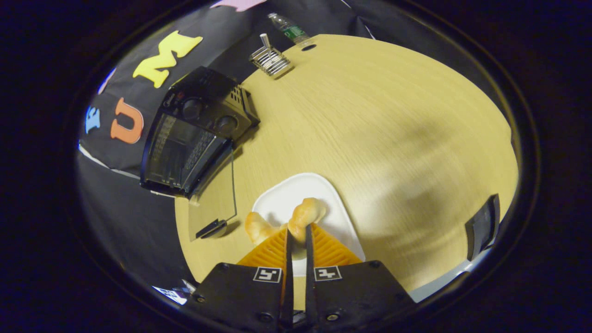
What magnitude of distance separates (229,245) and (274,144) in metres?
0.24

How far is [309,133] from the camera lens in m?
0.21

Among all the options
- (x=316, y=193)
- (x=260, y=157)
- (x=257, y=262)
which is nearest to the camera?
(x=257, y=262)

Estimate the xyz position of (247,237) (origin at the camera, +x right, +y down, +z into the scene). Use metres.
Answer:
(-0.079, 0.127, 0.211)

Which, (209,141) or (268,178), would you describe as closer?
(268,178)

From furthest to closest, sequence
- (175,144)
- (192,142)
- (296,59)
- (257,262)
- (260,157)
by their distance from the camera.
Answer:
(192,142)
(175,144)
(296,59)
(260,157)
(257,262)

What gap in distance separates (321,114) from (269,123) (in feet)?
0.37

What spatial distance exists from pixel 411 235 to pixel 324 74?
32.5 cm

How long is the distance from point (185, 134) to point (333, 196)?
22.80 inches

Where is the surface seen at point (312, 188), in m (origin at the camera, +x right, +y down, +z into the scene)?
(0.020, 0.025, 0.173)

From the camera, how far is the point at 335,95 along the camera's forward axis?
0.665 feet

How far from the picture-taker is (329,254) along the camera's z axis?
0.09 m

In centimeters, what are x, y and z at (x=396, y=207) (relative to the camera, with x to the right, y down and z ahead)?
(9.8, 4.2, 11.6)

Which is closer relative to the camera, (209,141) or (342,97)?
(342,97)

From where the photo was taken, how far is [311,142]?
201mm

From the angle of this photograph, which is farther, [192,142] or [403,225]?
[192,142]

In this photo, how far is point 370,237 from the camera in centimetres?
12.0

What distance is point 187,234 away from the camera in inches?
16.12

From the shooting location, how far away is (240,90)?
32.5 centimetres

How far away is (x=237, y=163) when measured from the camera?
292 millimetres

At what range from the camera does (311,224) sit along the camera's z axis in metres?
0.13

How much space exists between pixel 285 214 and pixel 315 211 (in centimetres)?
5.9

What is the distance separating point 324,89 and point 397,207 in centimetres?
23.3
